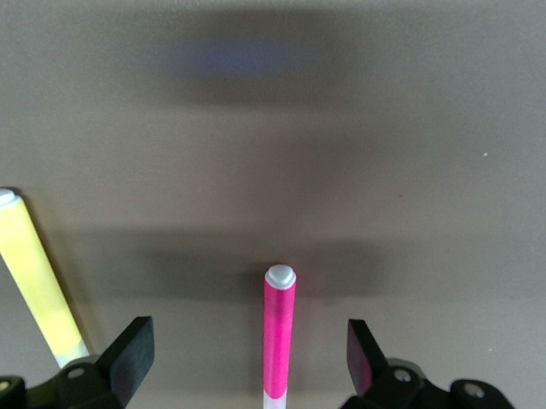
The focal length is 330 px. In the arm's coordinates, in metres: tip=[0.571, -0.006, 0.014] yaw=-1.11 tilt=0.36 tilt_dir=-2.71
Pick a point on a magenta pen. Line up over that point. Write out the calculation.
Magenta pen: at (279, 336)
Where the gripper would land: (255, 298)
Offset right in the picture ≈ 0.013 m
Offset up in the picture ≈ -0.017 m
Picture right, in the arm's axes = (cos(yaw), sin(yaw)) = (cos(-1.11), sin(-1.11)) = (0.445, -0.896)
Picture up, in the arm's axes = (-sin(yaw), cos(yaw)) = (0.896, 0.445)
Move = offset right × picture right + offset up × picture up = 0.013 × (0.445, -0.896) + (-0.017) × (0.896, 0.445) = (-0.009, -0.019) m
New position = tip + move = (0.571, -0.006) + (-0.009, -0.019) = (0.562, -0.025) m
Length of the move = √((-0.009)² + (-0.019)²) = 0.021 m
Lined up before moving (within 0.02 m)? 0.021 ≥ 0.02, so no
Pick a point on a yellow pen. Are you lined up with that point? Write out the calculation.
Yellow pen: at (38, 285)
Where the gripper would land: (255, 298)
Offset right in the picture ≈ -0.107 m
Offset up in the picture ≈ 0.020 m
Picture right, in the arm's axes = (cos(yaw), sin(yaw)) = (cos(-1.11), sin(-1.11)) = (0.445, -0.896)
Picture up, in the arm's axes = (-sin(yaw), cos(yaw)) = (0.896, 0.445)
Move = offset right × picture right + offset up × picture up = -0.107 × (0.445, -0.896) + 0.020 × (0.896, 0.445) = (-0.030, 0.105) m
New position = tip + move = (0.571, -0.006) + (-0.030, 0.105) = (0.541, 0.099) m
Length of the move = √((-0.030)² + 0.105²) = 0.109 m
Lined up (within 0.02 m)? 0.109 ≥ 0.02, so no
